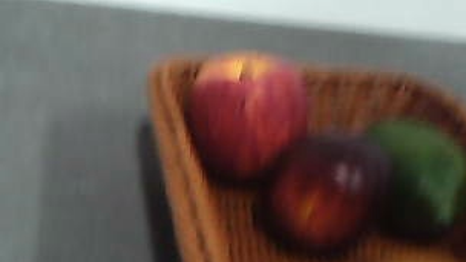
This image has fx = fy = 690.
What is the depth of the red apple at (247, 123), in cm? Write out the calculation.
Physical size ≈ 7.3 cm
Opposite edges: (247, 54), (247, 180)
Size in pixels = 180 - 54 = 126 px
Distance from the camera = focal length · physical size / size in pixels = 690 · 7.3 / 126 = 40.0 cm
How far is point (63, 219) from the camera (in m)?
0.374
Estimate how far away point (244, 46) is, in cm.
65.3
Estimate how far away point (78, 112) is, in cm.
48.5
